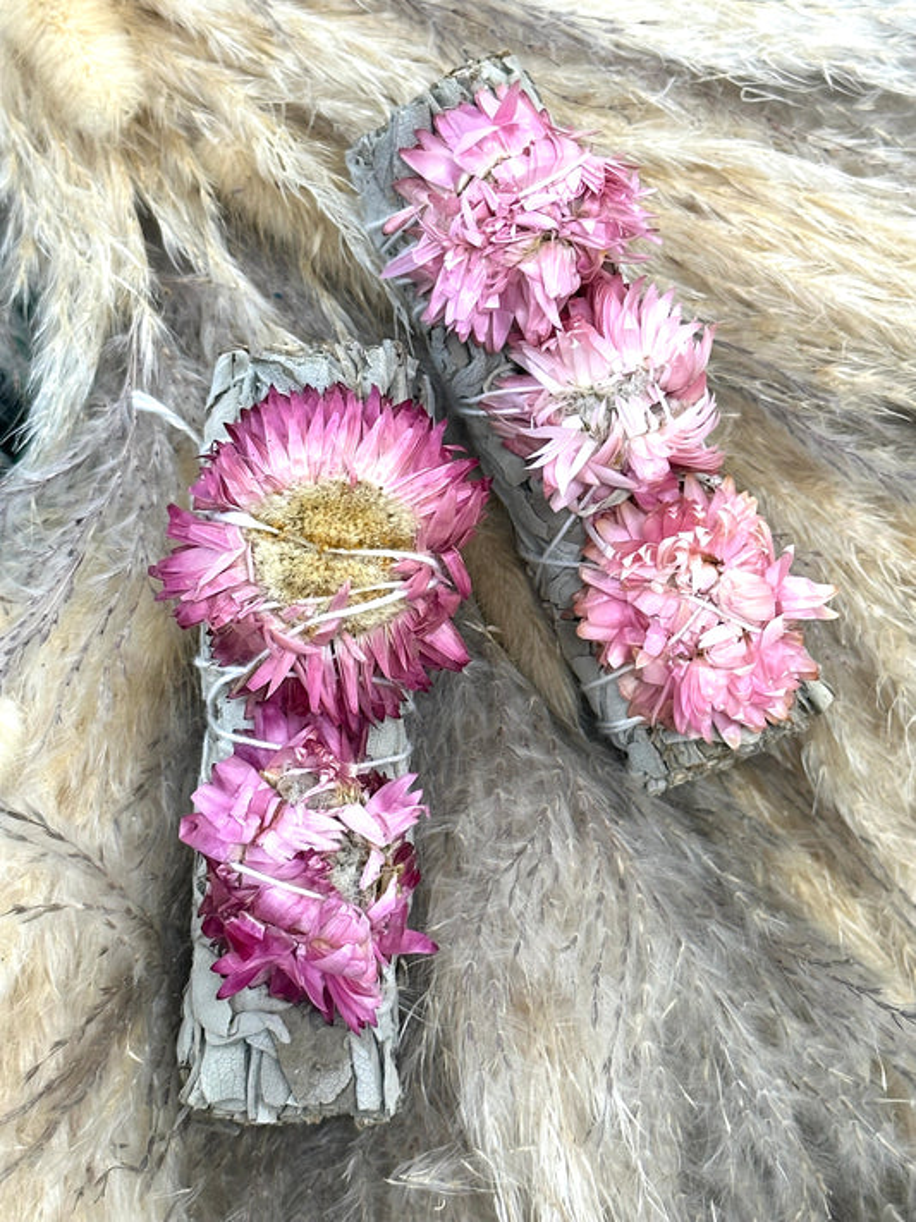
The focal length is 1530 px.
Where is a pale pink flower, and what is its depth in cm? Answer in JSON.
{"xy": [327, 550], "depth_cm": 20.0}
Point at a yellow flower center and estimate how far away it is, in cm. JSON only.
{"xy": [330, 545], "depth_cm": 20.0}
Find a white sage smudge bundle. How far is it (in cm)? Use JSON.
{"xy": [310, 720], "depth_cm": 20.7}
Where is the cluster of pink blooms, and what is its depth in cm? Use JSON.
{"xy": [607, 415], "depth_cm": 20.8}
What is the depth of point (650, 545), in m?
0.212
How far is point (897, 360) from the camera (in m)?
0.225
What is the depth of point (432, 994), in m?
0.217
